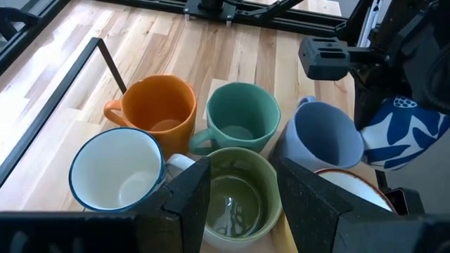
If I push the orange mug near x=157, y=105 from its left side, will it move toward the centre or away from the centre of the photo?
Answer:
toward the centre
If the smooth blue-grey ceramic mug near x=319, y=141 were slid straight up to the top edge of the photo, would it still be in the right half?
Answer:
yes
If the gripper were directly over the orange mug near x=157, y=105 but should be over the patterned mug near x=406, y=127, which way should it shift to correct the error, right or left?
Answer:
right
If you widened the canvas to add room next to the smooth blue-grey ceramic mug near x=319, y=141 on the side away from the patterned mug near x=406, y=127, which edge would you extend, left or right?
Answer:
left
